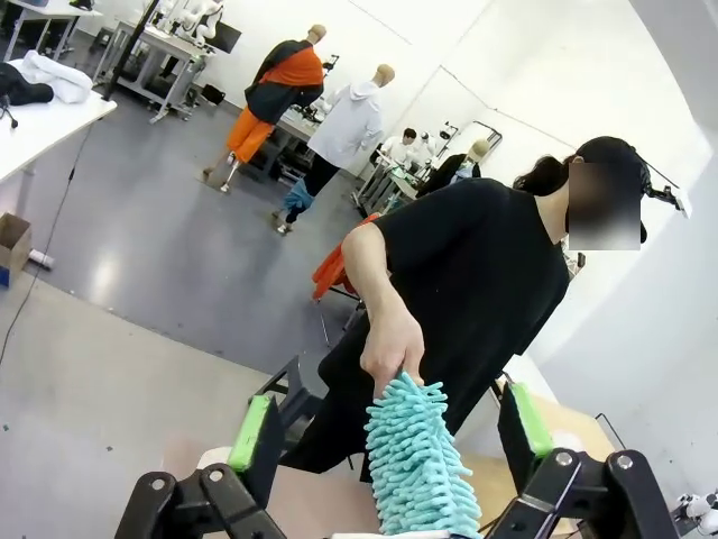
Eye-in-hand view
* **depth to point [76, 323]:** 149.2 cm.
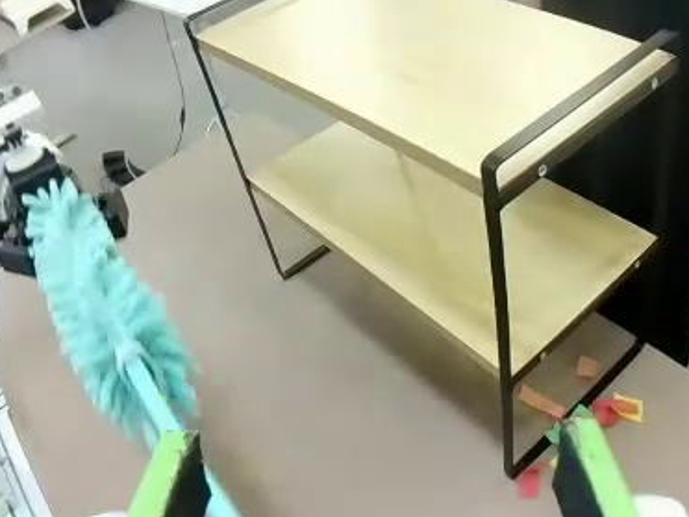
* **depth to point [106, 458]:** 70.7 cm.
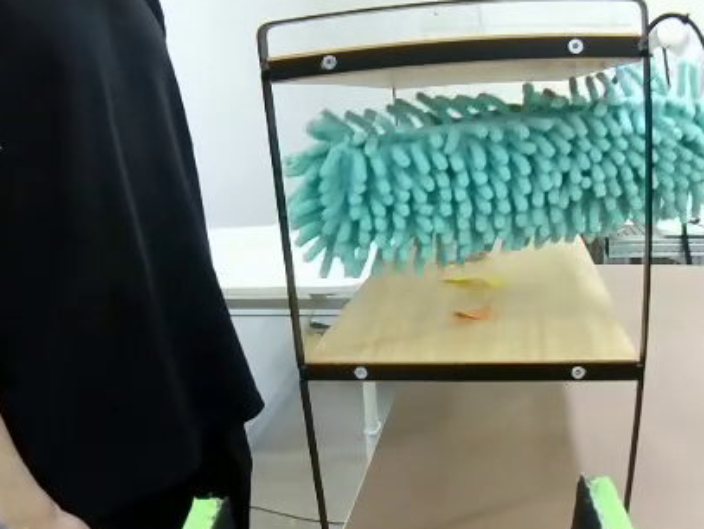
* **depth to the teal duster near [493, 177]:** 35.9 cm.
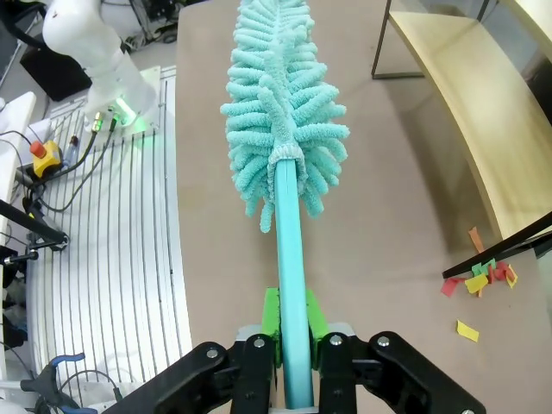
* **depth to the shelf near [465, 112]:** 33.1 cm.
